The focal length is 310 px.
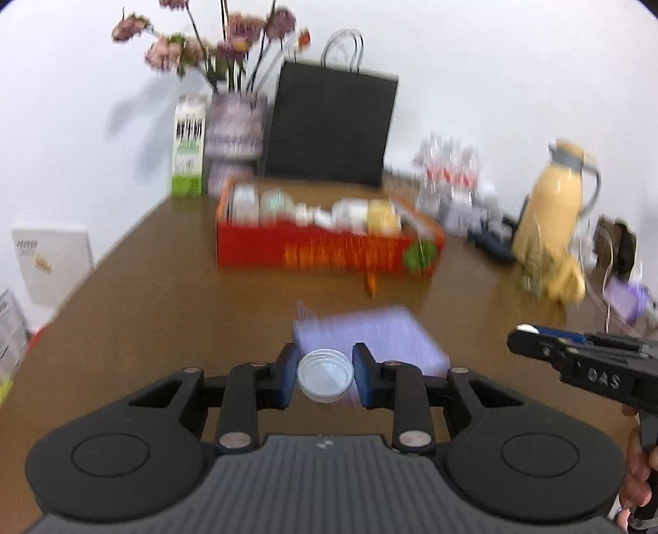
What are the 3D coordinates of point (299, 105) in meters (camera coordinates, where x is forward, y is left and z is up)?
(0.565, 0.056, 0.350)

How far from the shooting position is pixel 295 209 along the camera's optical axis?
54.0 centimetres

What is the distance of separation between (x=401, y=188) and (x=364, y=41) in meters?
0.385

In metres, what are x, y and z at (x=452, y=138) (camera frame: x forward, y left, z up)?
(0.721, -0.339, 0.370)

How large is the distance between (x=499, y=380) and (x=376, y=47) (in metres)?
0.741

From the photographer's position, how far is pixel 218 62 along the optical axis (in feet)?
1.563

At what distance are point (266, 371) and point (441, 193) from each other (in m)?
0.760

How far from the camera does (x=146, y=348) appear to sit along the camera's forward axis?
0.245 m

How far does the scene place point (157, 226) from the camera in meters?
0.468

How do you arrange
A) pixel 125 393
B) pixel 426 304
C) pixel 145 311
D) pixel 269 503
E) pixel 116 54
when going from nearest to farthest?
pixel 269 503 < pixel 125 393 < pixel 145 311 < pixel 426 304 < pixel 116 54

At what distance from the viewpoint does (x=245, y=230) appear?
0.360 metres

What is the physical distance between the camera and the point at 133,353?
9.28 inches

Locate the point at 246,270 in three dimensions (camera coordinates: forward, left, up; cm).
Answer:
(39.2, 10.5, 0.6)

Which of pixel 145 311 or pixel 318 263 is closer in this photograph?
pixel 145 311

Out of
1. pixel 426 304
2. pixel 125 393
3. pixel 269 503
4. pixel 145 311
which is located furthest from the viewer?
pixel 426 304

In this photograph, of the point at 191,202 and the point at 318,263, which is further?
the point at 191,202

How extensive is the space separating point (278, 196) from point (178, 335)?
0.312 metres

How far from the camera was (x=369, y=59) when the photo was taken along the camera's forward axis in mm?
605

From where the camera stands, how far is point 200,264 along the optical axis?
1.270ft

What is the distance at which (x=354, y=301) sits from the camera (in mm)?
371

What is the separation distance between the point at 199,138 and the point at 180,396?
65.4 centimetres

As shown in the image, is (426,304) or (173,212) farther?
(173,212)

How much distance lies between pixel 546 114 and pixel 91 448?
1124mm
